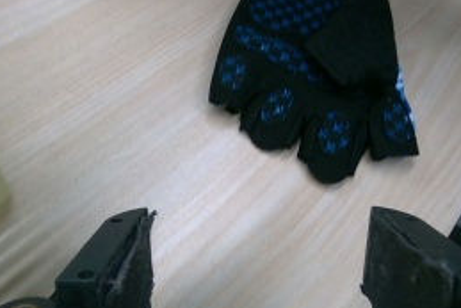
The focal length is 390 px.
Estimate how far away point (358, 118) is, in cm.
16.5
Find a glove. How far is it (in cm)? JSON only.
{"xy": [307, 79], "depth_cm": 17.3}
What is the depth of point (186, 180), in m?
0.148
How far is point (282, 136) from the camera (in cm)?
15.9
